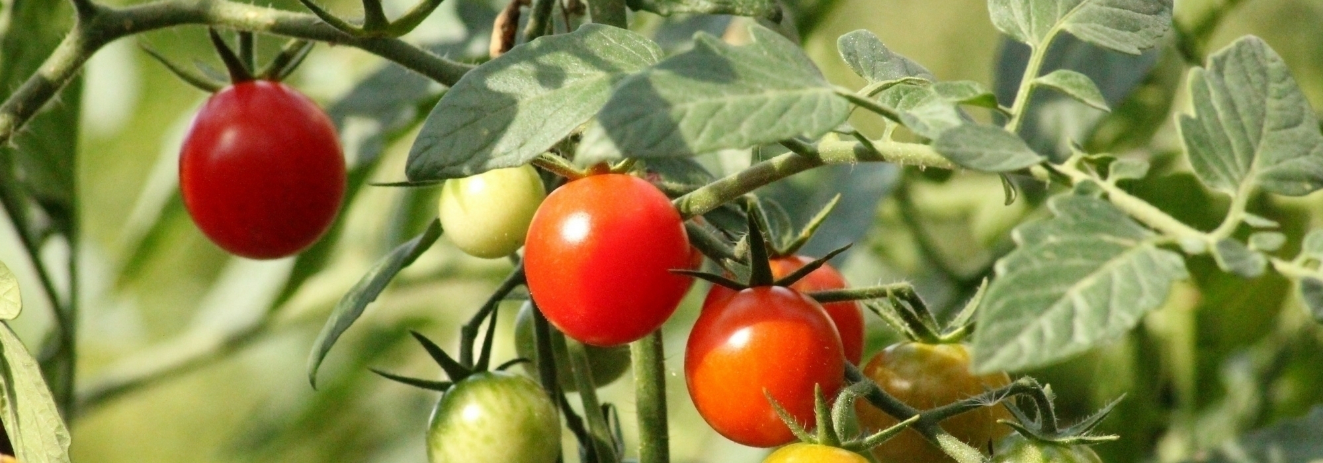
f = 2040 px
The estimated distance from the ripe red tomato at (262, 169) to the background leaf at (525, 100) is 9.9 cm.
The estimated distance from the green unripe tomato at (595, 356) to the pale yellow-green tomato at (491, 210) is 4.3 cm.
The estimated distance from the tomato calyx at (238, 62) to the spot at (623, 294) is 11.4 cm.
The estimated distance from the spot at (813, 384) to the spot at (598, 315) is 3.3 cm.
